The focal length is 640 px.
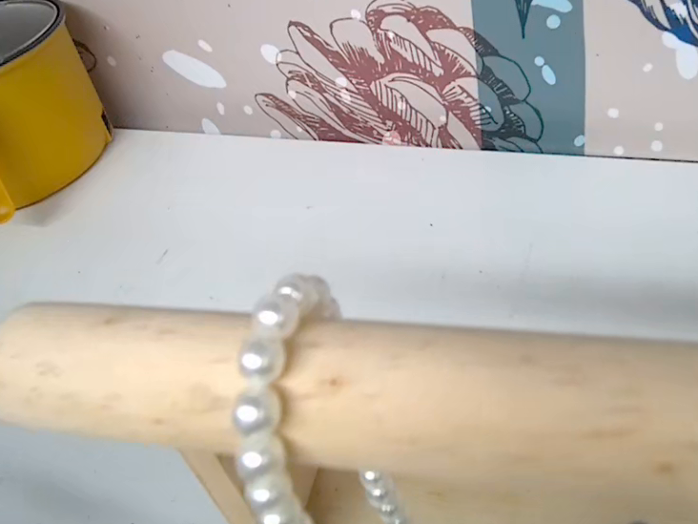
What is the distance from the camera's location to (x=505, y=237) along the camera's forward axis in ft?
1.45

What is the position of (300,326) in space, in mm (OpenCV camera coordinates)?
(-6, 8, 86)

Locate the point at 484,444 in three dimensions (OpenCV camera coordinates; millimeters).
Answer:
(16, 19, 75)

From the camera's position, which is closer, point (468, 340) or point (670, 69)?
point (468, 340)

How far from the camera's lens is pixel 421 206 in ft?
1.59

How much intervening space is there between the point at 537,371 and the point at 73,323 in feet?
0.21

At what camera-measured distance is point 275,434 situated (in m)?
0.08

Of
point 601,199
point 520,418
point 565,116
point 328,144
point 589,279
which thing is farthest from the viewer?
point 328,144

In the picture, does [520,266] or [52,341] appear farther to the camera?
[520,266]

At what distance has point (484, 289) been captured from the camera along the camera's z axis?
41.5 centimetres

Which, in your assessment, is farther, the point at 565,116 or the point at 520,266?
the point at 565,116

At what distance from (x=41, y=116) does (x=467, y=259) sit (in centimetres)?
37.7

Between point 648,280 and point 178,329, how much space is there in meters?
0.36

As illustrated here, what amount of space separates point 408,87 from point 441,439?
49.5cm

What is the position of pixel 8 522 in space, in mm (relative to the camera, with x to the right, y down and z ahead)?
(-182, 129, 385)

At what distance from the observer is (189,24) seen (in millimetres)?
589

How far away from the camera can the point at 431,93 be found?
53.8cm

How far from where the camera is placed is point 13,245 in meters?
0.56

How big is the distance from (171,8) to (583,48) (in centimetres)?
36.6

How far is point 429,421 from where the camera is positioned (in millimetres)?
78

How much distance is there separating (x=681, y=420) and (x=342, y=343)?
0.04 meters

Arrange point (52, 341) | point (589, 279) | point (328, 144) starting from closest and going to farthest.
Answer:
point (52, 341) → point (589, 279) → point (328, 144)

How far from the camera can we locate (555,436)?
0.07m
